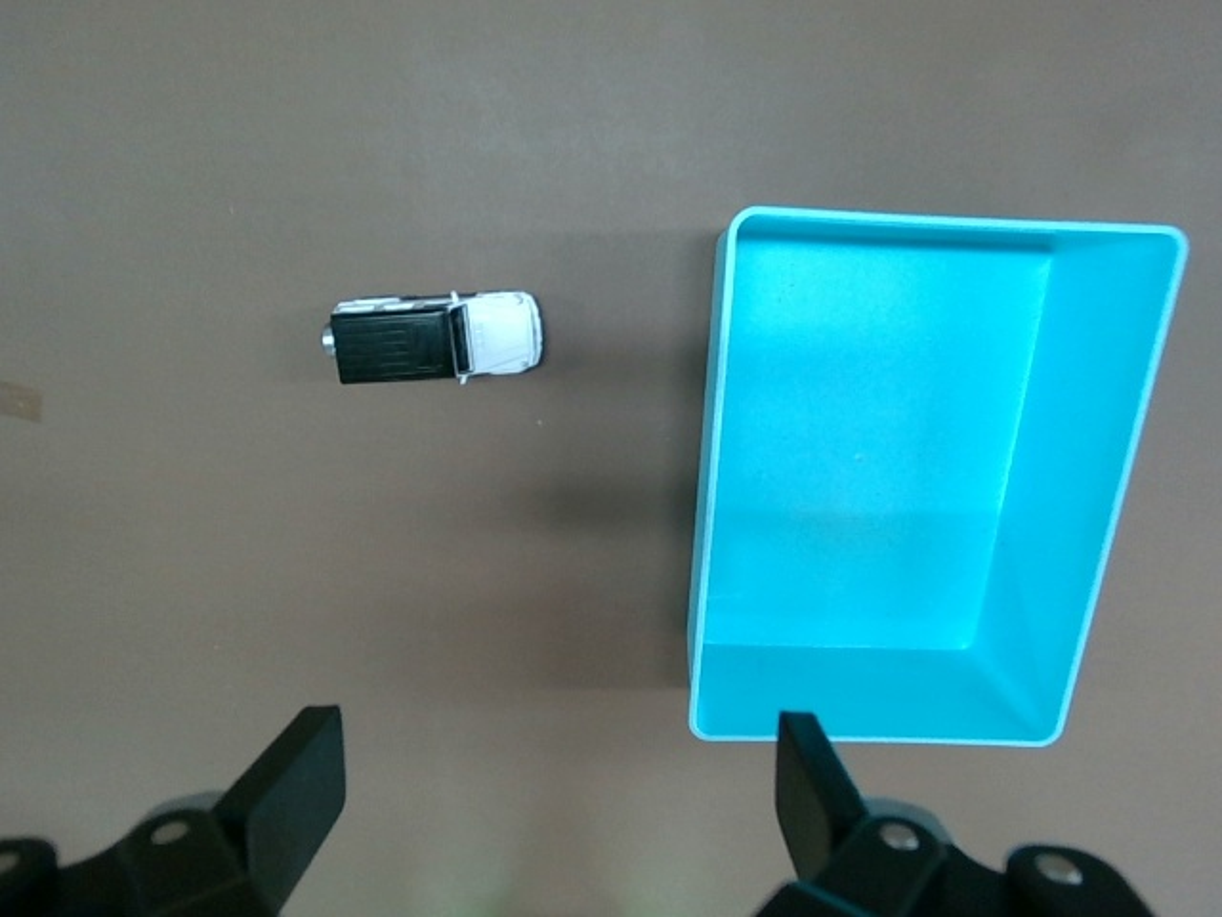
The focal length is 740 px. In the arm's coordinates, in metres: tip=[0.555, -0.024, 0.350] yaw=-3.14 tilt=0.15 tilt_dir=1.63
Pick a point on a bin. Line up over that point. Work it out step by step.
Bin: at (703, 533)
Going straight down, the gripper lands at: (590, 412)
Gap right in the picture ≈ 0.068 m
Gap up in the picture ≈ -0.057 m
Picture right, in the arm's axes = (cos(yaw), sin(yaw)) = (cos(-3.14), sin(-3.14)) = (-1.000, -0.002)
Picture up, in the arm's axes = (-sin(yaw), cos(yaw)) = (0.002, -1.000)
Move = gap right × picture right + gap up × picture up = 0.068 × (-1.000, -0.002) + (-0.057) × (0.002, -1.000) = (-0.068, 0.057) m
Target = tip + move = (0.555, -0.024) + (-0.068, 0.057) = (0.487, 0.033) m
Length of the move = √((-0.068)² + 0.057²) = 0.089 m
Lined up before moving (within 0.02 m)? 0.089 ≥ 0.02, so no
